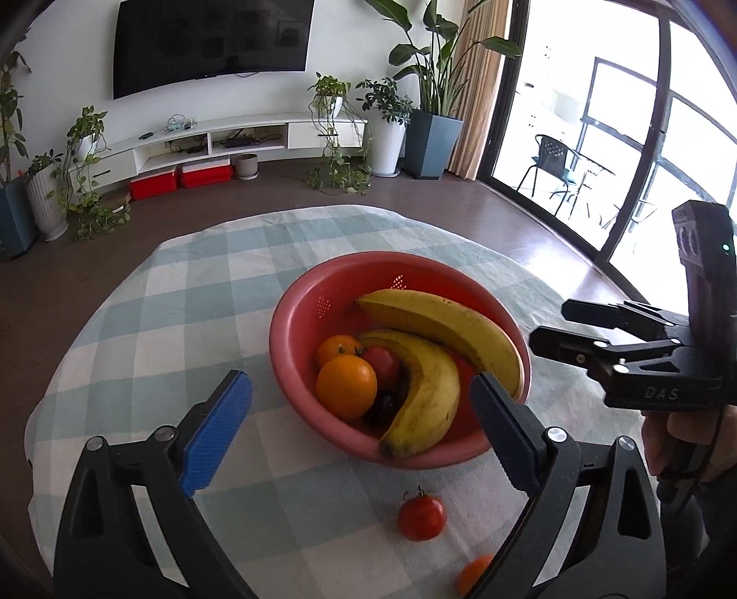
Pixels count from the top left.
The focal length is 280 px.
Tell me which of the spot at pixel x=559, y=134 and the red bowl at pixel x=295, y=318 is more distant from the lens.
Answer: spot at pixel x=559, y=134
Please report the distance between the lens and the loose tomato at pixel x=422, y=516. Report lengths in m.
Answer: 0.127
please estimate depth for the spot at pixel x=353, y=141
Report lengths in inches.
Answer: 68.1
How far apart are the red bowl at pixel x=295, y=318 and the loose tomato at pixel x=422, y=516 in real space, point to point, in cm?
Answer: 16.1
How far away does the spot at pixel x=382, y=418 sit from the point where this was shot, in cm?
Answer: 18.5
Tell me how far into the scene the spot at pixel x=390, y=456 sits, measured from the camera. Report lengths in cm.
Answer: 12.3
